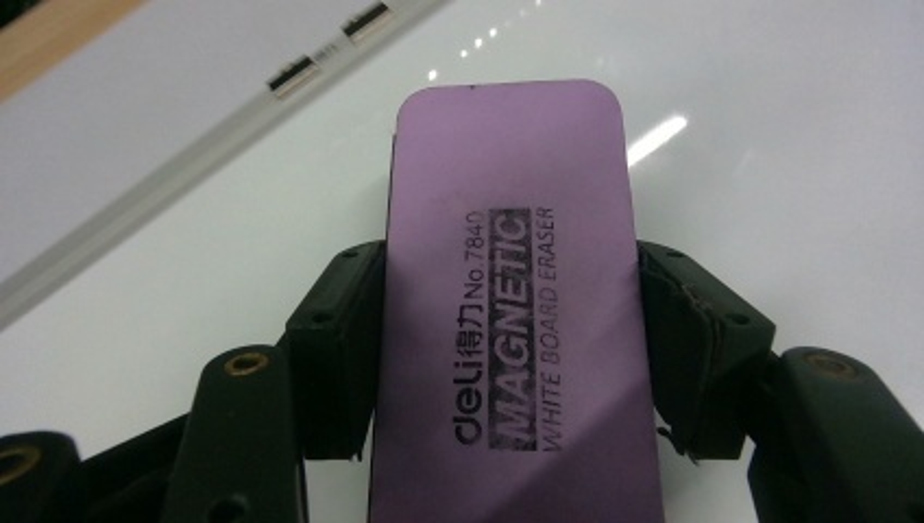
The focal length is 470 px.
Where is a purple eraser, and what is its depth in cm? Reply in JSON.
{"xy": [515, 415], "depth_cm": 7.5}
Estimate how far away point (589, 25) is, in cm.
15.3
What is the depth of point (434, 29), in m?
0.165
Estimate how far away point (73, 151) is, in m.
0.199
